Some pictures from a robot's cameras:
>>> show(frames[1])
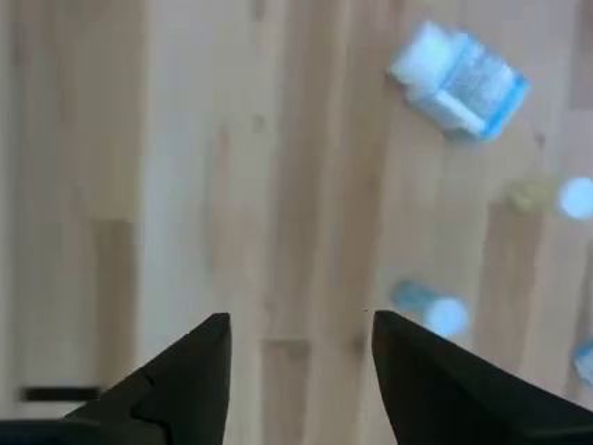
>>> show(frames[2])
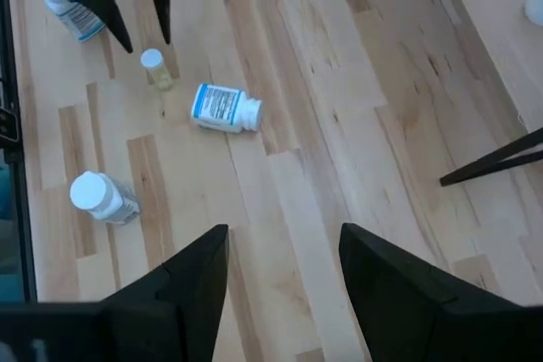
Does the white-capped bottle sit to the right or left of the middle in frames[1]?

Right.

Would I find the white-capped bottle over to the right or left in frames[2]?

Left.

